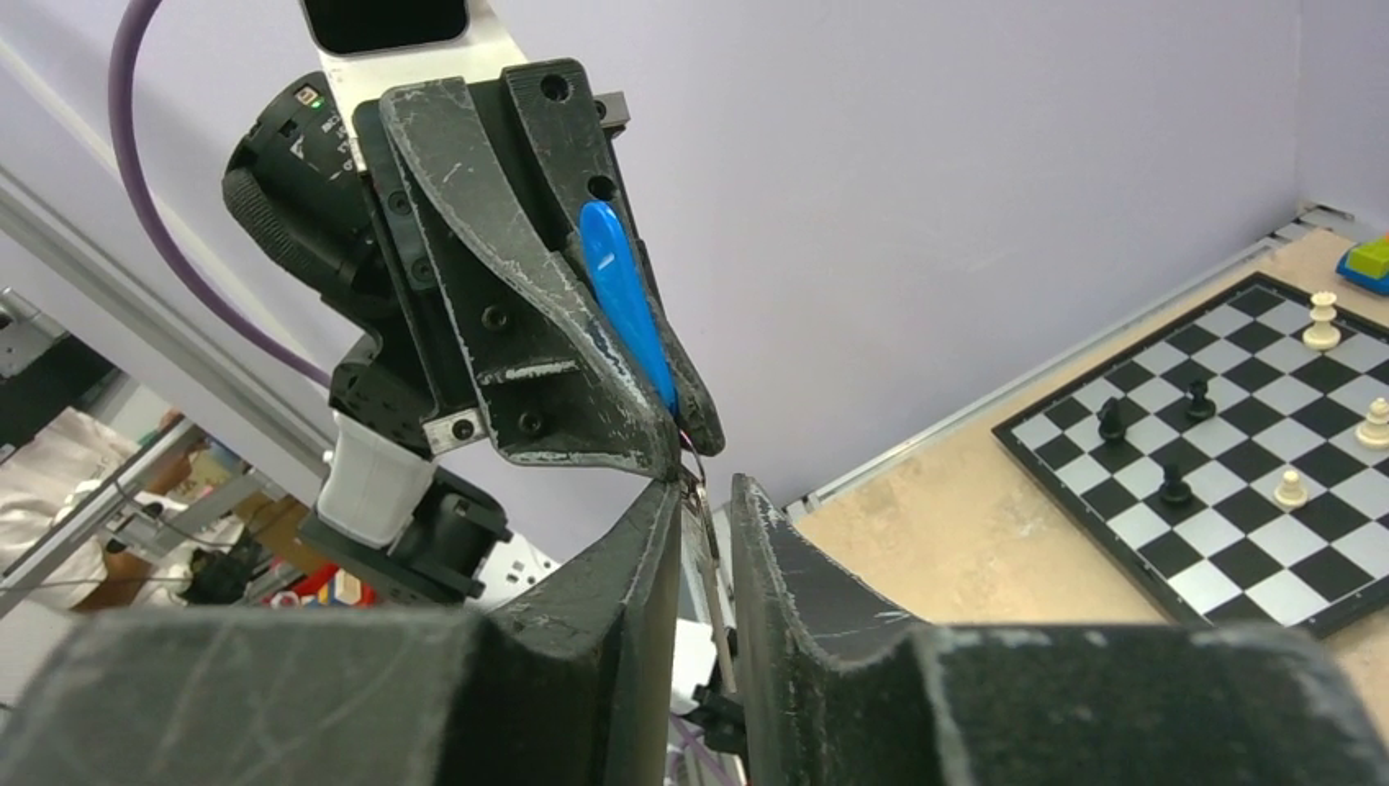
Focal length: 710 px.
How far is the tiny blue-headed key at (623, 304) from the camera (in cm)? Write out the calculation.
True size ≈ 3.7 cm
Endpoints: (591, 201), (647, 378)
Size in the image = √((647 - 591)² + (378 - 201)²) = 186 px
Distance = focal length · true size / size in the image = 710 · 3.7 / 186 = 14.1 cm
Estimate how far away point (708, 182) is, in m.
0.67
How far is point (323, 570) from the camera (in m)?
1.17
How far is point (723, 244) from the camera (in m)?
0.70
